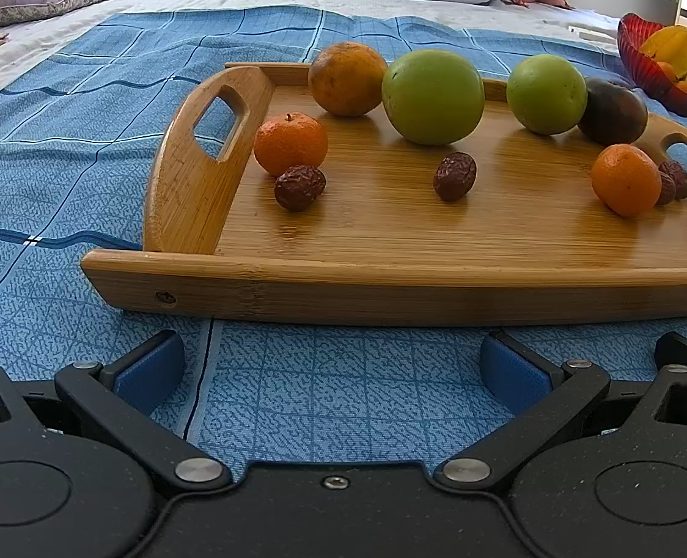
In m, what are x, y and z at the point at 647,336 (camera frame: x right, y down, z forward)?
(0.126, 0.028, 0.159)

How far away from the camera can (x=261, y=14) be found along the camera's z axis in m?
0.523

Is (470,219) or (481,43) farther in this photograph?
(481,43)

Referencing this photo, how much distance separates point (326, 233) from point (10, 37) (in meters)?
0.965

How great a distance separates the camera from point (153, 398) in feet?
0.382

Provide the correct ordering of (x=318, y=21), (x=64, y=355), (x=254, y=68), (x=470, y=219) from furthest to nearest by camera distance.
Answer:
1. (x=318, y=21)
2. (x=254, y=68)
3. (x=470, y=219)
4. (x=64, y=355)

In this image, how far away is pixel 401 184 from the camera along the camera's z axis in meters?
0.229

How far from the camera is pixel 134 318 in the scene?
155mm

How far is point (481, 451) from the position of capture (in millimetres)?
68

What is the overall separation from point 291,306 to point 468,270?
61mm

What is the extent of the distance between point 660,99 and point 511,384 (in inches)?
21.05

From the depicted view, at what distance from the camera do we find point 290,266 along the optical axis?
147 millimetres

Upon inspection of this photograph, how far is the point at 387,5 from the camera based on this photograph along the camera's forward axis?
2.609 feet

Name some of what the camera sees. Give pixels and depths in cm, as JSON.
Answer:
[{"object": "red bowl", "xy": [662, 87], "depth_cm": 43.0}, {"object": "wooden tray", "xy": [460, 295], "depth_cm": 15.1}]

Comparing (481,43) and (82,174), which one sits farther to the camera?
(481,43)

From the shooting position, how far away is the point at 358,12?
0.710 m

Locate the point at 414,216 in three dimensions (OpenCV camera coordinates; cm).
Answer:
(3.3, -2.9, 20.9)

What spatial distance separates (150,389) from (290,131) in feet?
0.466
